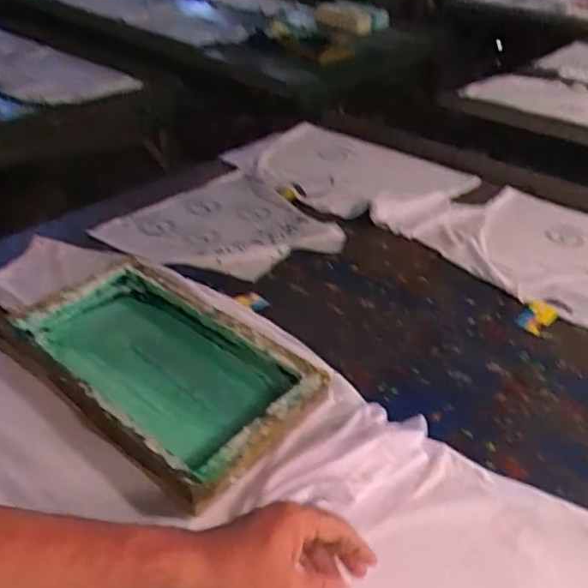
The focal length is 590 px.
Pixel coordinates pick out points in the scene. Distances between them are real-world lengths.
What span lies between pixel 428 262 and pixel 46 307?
2.189ft

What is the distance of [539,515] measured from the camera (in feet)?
2.15

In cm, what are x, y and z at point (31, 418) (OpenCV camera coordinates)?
(-32.8, 15.6, 72.6)

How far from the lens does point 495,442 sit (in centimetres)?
75.2

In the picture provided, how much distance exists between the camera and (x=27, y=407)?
2.429ft

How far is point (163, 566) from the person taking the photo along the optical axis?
17.61 inches

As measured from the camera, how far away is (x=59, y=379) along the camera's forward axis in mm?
729

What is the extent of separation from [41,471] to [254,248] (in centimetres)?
53.3

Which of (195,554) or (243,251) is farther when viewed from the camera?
(243,251)

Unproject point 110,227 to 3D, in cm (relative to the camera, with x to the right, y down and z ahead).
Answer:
(-35.4, -12.8, 112.8)

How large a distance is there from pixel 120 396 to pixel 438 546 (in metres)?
0.43

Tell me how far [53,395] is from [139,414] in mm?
118

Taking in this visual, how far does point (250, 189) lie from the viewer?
1.26m

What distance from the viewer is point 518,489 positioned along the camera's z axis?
2.256 feet

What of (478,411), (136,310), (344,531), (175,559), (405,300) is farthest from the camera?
(405,300)

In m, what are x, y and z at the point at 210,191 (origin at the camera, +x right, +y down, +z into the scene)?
(-0.180, -0.220, 1.265)

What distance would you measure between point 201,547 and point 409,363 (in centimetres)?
50.2

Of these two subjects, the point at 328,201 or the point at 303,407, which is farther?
the point at 328,201

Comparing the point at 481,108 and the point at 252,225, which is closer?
the point at 252,225

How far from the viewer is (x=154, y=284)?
0.92 m

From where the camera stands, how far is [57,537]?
443 millimetres

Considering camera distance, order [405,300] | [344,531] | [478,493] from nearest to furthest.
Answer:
1. [344,531]
2. [478,493]
3. [405,300]

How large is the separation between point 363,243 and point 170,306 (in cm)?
41.4
